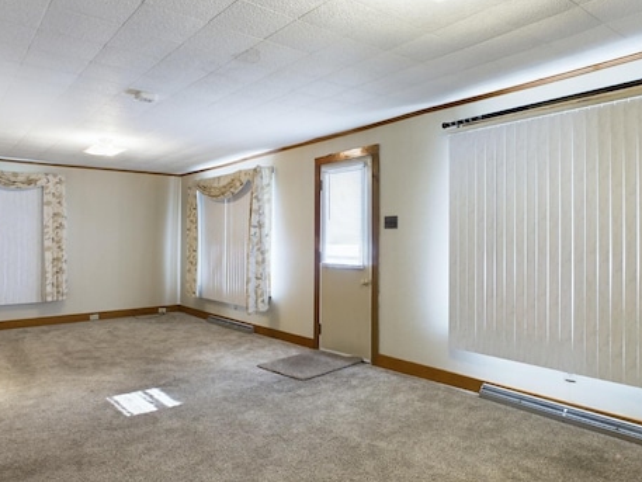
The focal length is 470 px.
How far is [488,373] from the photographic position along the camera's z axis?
12.3ft

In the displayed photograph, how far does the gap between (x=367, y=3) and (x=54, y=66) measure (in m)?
2.20

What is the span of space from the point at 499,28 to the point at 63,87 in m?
3.15

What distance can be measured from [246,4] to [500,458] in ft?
9.24

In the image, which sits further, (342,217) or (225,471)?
(342,217)

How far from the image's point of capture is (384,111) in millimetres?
4270

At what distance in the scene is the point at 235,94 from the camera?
3758 mm

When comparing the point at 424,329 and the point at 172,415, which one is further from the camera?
the point at 424,329

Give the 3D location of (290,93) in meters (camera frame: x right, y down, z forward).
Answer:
(-0.24, -1.18, 3.71)

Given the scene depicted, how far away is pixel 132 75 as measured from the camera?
3.32 m

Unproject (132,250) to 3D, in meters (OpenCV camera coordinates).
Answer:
(-3.14, 0.15, 8.10)

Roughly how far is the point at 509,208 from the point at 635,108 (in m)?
1.03

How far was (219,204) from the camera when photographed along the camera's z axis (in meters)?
7.33

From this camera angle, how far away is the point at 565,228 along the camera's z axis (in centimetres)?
314

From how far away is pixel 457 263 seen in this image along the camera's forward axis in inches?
151

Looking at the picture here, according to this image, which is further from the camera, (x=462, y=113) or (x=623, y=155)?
(x=462, y=113)

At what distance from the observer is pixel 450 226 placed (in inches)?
153

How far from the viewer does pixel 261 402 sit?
371 cm

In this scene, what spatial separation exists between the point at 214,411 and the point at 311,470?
3.84 feet

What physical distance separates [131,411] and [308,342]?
2378 mm

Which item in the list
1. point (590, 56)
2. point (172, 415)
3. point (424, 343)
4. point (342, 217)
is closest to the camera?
point (590, 56)

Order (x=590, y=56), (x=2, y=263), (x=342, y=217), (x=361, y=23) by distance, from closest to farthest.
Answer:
(x=361, y=23), (x=590, y=56), (x=342, y=217), (x=2, y=263)

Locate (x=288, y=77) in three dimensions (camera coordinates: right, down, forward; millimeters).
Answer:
(-227, -1172, 3343)
